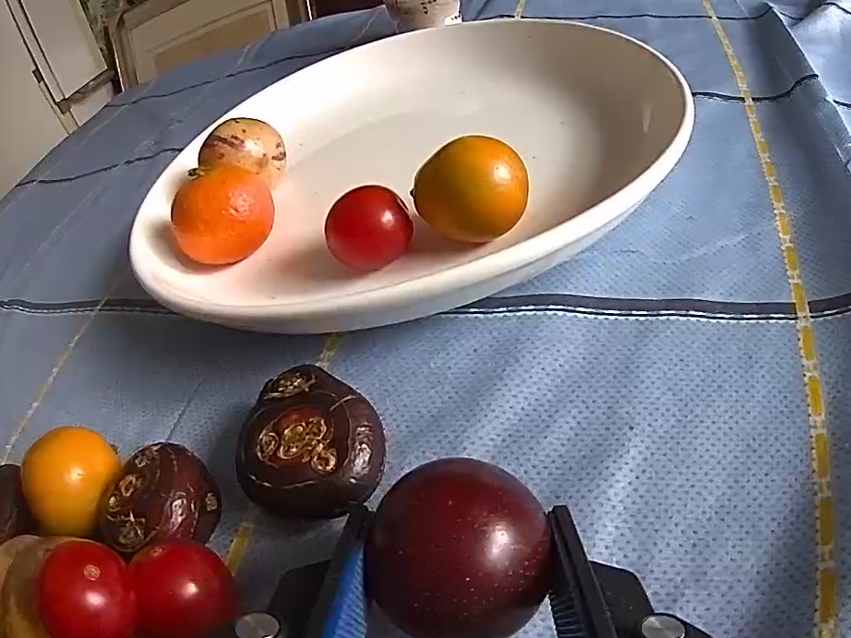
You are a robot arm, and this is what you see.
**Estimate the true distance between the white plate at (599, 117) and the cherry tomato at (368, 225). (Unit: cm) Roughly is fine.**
13 cm

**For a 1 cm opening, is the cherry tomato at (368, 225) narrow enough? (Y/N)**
N

